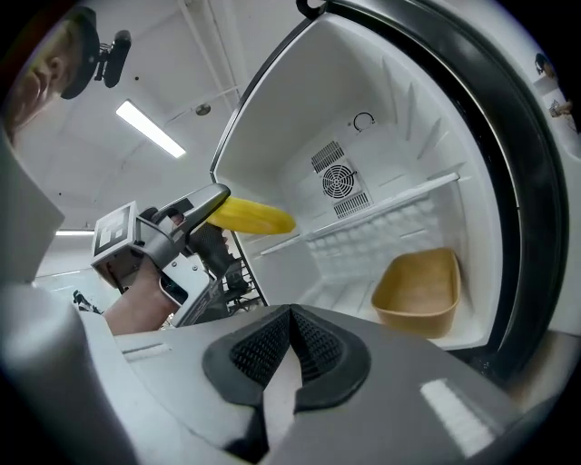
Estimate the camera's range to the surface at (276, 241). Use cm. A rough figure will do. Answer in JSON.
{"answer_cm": 38}
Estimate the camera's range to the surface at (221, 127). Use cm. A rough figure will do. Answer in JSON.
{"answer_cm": 214}
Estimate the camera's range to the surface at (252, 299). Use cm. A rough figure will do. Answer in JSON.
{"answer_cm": 278}
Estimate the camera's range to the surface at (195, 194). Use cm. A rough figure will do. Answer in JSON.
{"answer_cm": 15}
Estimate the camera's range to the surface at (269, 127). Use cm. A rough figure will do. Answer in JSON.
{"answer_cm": 24}
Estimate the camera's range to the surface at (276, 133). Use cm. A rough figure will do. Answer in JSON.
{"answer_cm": 26}
